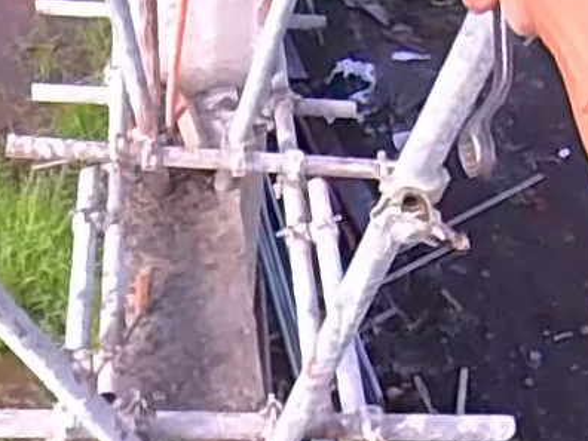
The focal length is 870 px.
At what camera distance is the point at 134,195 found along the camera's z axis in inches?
76.60

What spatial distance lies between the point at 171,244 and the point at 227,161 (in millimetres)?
219

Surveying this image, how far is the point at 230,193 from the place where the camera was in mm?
1951

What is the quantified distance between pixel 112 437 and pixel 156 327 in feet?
1.423

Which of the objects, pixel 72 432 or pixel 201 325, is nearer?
pixel 72 432

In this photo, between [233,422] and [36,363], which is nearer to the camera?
[36,363]

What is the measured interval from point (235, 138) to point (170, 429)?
0.688m

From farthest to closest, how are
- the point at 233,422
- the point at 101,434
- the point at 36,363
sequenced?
1. the point at 233,422
2. the point at 101,434
3. the point at 36,363

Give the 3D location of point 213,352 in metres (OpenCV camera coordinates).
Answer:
(-0.158, 0.257, 1.696)

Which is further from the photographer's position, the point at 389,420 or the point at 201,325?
the point at 201,325

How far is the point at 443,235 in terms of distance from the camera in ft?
3.355

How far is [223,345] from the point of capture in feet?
5.601

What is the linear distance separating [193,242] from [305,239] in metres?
0.251

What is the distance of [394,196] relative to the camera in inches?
39.91

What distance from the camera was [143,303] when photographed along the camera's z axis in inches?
69.49

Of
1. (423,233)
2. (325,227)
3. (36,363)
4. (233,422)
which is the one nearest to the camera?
(423,233)

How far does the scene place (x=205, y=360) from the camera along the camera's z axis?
1684 mm

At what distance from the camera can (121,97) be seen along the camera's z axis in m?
1.973

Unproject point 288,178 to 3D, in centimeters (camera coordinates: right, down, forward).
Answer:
(-1.2, -9.0, 189.8)

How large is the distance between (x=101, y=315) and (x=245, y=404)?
1.037ft

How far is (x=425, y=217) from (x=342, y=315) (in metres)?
0.219

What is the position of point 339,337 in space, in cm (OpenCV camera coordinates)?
(6.0, 15.8, 118.5)

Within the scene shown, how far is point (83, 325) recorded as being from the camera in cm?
155.3
